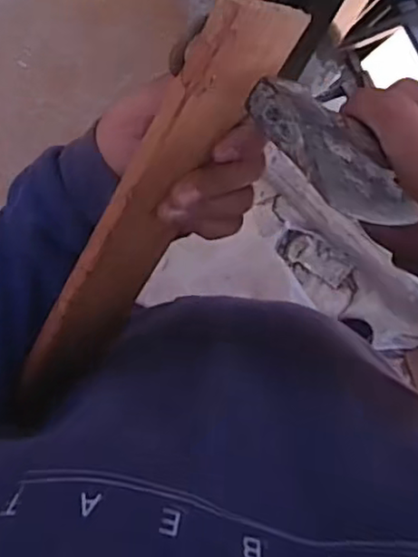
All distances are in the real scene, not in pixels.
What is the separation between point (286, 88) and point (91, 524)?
20.0 centimetres

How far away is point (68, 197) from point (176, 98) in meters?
0.100

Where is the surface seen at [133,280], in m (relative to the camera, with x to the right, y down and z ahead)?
(-0.046, 0.001, 0.390)

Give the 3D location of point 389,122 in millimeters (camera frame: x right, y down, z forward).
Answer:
(84, -73, 301)

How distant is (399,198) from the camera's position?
11.10 inches

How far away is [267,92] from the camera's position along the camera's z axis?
29.4 centimetres

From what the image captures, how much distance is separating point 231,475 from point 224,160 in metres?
0.152

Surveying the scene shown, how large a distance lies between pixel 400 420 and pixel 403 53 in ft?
3.681

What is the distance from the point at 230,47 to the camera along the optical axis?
0.273m

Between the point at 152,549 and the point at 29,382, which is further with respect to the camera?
the point at 29,382

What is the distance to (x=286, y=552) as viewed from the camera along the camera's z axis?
0.245 meters

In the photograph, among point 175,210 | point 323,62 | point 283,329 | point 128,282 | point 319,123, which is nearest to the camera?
point 319,123

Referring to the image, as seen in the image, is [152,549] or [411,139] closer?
[152,549]

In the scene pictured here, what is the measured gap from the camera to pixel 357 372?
0.398m

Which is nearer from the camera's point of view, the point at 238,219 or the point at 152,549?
the point at 152,549

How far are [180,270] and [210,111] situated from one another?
1.055 metres

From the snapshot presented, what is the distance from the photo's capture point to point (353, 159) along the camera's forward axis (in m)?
0.283

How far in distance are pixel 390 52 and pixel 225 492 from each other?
1.250 m

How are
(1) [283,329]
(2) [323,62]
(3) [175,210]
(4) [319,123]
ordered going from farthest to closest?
(2) [323,62] → (1) [283,329] → (3) [175,210] → (4) [319,123]

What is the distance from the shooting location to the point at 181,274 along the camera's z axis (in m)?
1.350

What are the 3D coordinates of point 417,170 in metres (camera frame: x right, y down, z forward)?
(0.097, -0.051, 0.304)

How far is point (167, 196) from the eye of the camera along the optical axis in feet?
1.084

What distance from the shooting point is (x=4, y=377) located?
376 mm
